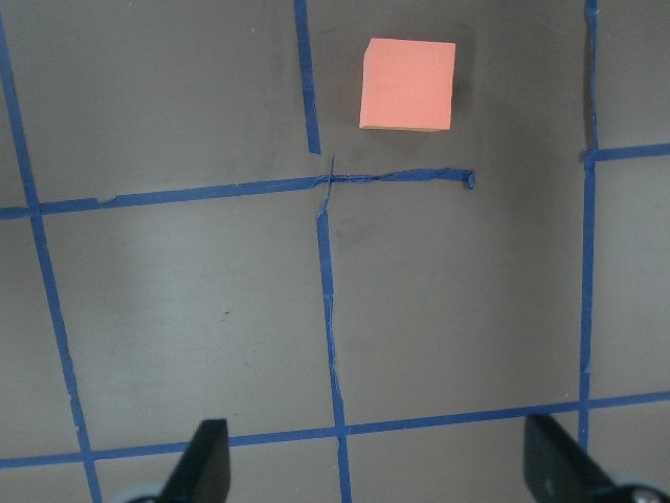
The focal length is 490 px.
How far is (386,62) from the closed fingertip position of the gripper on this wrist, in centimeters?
26.4

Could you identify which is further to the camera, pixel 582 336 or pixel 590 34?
pixel 582 336

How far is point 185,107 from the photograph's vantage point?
0.399 metres

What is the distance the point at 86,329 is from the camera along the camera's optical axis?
17.19 inches

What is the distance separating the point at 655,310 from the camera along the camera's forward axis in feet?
1.486

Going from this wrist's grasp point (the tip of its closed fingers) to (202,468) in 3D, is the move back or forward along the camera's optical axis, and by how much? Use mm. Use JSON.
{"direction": "back", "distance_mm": 42}

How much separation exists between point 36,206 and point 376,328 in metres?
0.313

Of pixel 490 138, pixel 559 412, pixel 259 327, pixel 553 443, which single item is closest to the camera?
pixel 553 443

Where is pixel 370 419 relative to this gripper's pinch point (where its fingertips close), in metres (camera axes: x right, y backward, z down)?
(0.020, -0.306, 0.102)

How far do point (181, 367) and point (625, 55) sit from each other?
1.545 ft

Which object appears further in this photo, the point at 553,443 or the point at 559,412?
the point at 559,412

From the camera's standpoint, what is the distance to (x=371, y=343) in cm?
45.0

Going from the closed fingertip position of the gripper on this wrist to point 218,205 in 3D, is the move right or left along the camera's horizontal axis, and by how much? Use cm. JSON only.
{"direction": "left", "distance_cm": 11.4}

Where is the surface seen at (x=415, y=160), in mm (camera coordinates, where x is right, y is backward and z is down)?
(67, -416, -79)

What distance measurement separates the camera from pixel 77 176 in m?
0.408

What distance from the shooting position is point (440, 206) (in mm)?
425

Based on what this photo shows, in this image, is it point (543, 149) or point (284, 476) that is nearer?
point (543, 149)

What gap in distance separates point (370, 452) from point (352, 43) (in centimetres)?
37.3

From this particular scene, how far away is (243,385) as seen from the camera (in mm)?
454

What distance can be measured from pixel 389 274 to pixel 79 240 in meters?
0.273

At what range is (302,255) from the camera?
43.0 centimetres

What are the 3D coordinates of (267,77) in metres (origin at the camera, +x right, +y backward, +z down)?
(-0.056, -0.397, -0.144)

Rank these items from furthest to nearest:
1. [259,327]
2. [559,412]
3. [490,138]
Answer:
[559,412] > [259,327] > [490,138]

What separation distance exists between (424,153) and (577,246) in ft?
0.537

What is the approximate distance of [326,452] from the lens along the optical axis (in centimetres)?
47.2

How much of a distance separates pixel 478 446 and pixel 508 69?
350 mm

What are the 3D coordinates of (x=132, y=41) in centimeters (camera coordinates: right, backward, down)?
(-16.3, -38.7, -16.9)
